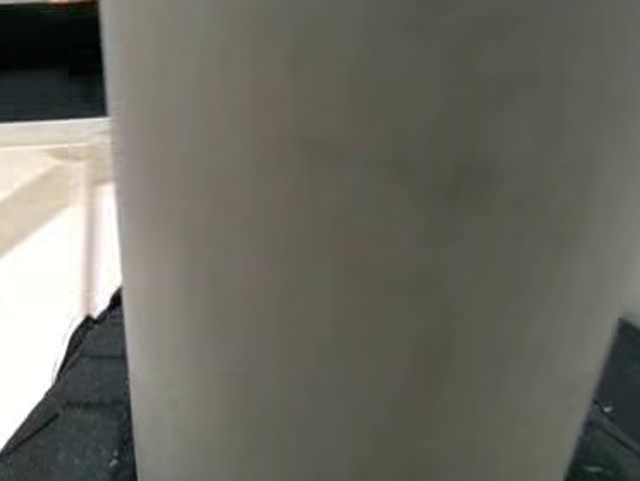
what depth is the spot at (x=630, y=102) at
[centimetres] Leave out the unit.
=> 5.2
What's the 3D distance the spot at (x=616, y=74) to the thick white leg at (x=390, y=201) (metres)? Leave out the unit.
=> 0.018
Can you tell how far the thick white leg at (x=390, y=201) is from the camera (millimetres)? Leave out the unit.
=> 50
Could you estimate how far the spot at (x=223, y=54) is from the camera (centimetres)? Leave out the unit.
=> 4.9
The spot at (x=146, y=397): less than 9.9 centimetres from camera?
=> Yes.
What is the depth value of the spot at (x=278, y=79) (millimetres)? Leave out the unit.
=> 49
